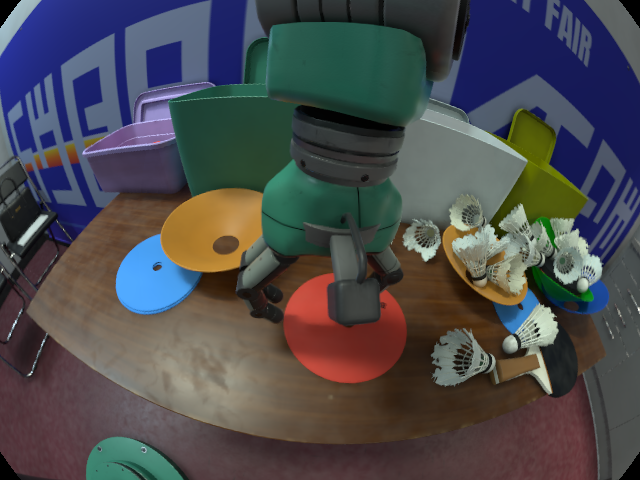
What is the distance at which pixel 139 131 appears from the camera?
1.541 ft

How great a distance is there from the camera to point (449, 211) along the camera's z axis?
38.3cm

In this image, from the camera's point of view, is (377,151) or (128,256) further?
(128,256)

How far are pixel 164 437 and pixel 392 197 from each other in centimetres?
107.7

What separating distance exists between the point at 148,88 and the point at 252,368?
776 millimetres

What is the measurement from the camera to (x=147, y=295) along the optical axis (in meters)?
0.24

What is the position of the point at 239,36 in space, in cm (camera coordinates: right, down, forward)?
(-19.7, -49.8, 38.6)

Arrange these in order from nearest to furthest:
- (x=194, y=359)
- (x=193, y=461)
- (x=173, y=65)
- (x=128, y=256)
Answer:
(x=194, y=359) < (x=128, y=256) < (x=173, y=65) < (x=193, y=461)

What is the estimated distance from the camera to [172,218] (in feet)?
0.97

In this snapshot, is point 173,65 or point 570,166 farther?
point 570,166

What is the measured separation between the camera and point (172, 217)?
0.972 feet

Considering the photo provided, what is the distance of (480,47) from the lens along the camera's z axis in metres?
0.34

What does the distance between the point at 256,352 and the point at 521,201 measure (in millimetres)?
549

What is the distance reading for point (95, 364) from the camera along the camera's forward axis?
0.500ft

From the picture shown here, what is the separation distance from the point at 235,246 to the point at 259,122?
183 mm

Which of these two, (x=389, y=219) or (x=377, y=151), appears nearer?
(x=377, y=151)

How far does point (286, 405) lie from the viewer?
18.1 cm

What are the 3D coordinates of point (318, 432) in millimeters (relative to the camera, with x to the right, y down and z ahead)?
(-1, 180, 164)

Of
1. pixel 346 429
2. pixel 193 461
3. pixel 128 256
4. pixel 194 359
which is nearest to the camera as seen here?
pixel 346 429

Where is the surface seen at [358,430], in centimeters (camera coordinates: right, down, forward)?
(3.7, 18.3, 16.7)

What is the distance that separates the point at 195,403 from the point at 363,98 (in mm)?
268

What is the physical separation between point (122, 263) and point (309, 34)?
37.9cm

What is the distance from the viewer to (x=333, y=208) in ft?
0.38
